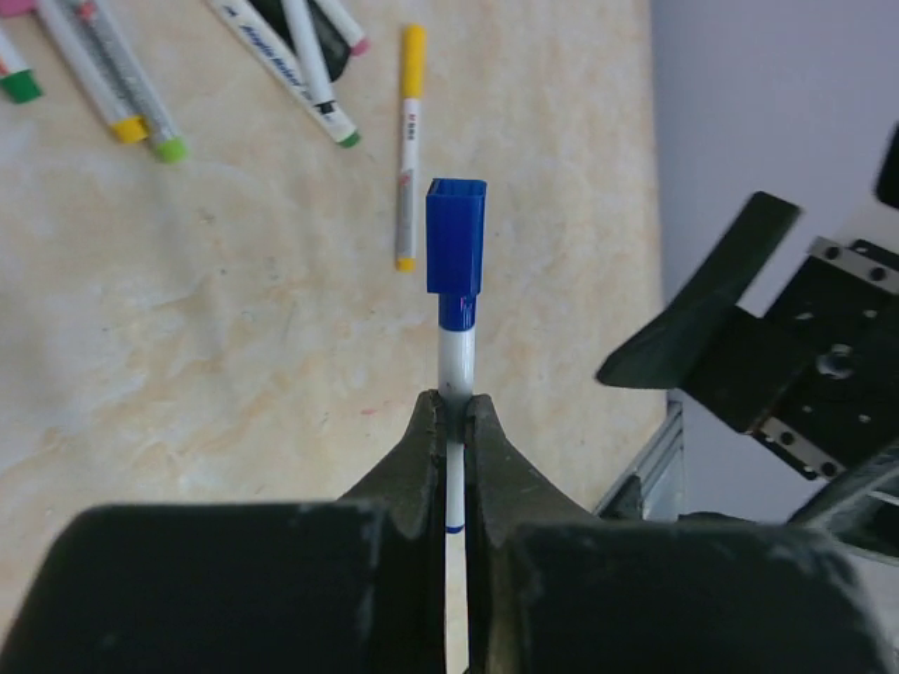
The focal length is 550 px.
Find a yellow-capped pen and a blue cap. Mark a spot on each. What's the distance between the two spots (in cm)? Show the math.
Yellow-capped pen: at (416, 35), depth: about 31.4 cm
Blue cap: at (454, 200), depth: about 10.9 cm
Gap in the image plane: about 14.9 cm
Depth gap = 31.4 - 10.9 = 20.5 cm
Total distance = sqrt(gap in the image plane^2 + depth gap^2) = sqrt(14.9^2 + 20.5^2) = 25.3 cm
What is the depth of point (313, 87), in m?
0.25
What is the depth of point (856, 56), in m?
0.61
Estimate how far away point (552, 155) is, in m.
0.48
